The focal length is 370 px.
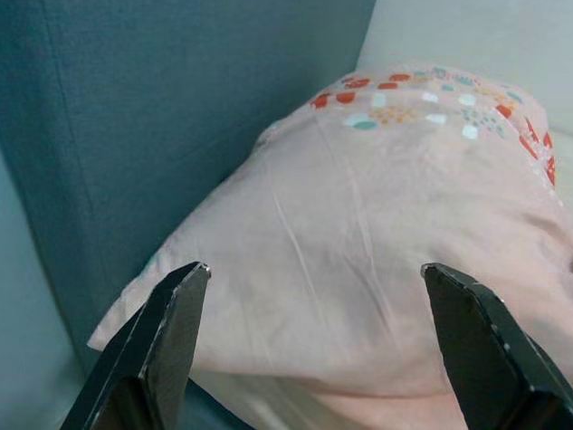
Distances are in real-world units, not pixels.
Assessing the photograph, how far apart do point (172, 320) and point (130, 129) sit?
1.101ft

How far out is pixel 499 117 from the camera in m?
0.420

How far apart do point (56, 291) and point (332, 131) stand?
41.4 centimetres

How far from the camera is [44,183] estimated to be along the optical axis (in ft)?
1.197

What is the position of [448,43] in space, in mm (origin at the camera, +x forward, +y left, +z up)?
(882, -394, 419)

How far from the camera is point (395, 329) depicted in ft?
0.765

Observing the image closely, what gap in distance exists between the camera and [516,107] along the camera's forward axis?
0.480 metres

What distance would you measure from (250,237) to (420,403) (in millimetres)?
165

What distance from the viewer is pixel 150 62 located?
0.356m

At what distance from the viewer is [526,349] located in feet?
0.233

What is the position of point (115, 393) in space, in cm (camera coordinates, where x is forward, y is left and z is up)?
(6.4, 3.0, -3.1)

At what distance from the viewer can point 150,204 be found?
0.441 m

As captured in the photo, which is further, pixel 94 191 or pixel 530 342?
pixel 94 191

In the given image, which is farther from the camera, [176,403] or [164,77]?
[164,77]

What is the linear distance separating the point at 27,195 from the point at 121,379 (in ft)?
1.351

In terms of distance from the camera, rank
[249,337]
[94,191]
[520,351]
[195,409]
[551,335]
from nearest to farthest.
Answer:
1. [520,351]
2. [551,335]
3. [249,337]
4. [94,191]
5. [195,409]

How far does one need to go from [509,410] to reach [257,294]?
223 millimetres

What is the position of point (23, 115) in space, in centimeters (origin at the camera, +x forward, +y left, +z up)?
(32.8, 23.5, 8.9)

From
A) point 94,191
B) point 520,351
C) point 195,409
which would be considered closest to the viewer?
point 520,351

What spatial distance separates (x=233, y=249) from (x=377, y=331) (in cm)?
12.6

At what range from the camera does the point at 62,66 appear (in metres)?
0.292

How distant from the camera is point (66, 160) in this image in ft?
1.103

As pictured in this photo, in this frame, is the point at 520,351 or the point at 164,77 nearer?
the point at 520,351
